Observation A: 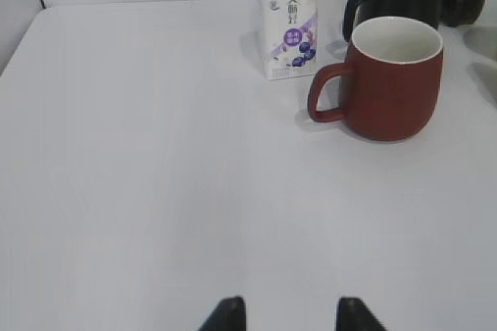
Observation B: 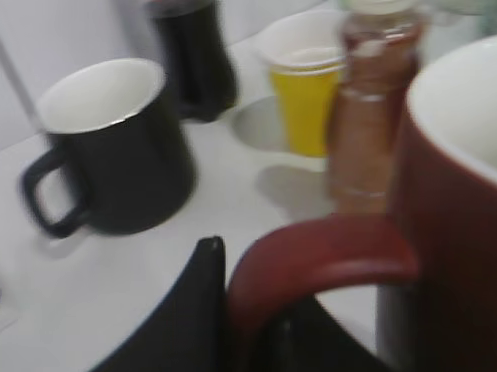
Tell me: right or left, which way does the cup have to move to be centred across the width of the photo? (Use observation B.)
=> right
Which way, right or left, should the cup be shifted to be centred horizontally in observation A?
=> left
